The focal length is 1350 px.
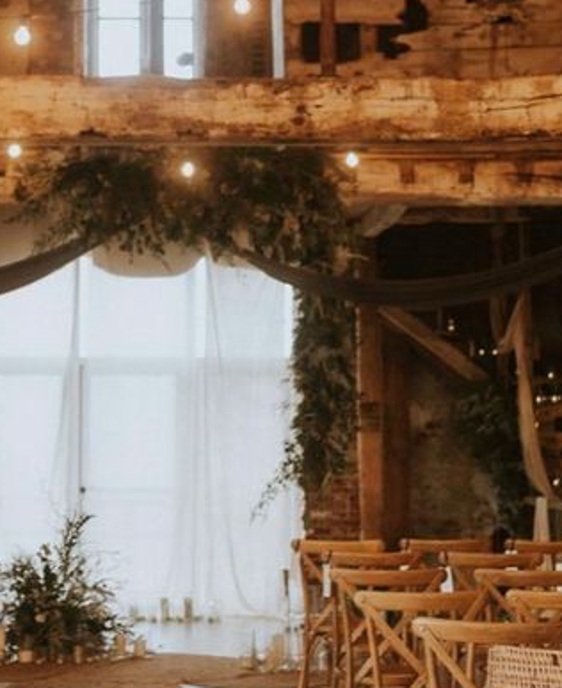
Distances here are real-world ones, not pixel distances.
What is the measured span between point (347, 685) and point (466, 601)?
1.10 metres

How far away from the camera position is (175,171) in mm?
6952

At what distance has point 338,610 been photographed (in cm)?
609

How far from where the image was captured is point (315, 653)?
29.5ft

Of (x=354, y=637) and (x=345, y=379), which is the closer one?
(x=354, y=637)

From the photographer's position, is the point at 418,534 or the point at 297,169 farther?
the point at 418,534

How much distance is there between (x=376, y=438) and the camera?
411 inches

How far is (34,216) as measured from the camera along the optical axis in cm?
728

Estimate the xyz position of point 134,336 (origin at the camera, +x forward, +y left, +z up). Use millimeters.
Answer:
(11283, 1238, 59)

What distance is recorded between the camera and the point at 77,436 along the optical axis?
11120mm

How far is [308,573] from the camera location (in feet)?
25.8

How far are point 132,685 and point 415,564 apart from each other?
2.22 meters

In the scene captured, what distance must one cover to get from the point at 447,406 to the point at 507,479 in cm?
124

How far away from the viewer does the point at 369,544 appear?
715 centimetres

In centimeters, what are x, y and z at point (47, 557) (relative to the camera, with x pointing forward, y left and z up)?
(925, 163, -149)

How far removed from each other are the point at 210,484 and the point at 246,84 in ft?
17.0

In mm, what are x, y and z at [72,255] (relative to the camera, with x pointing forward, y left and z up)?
(6414, 1003, 427)

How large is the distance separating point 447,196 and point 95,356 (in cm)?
363

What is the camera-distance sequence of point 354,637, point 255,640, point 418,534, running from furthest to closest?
1. point 418,534
2. point 255,640
3. point 354,637

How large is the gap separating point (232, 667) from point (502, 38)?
480 centimetres

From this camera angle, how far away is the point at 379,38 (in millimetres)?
9726

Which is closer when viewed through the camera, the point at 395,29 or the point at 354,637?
the point at 354,637

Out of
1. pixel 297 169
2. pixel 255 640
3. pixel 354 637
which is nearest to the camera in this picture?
pixel 354 637
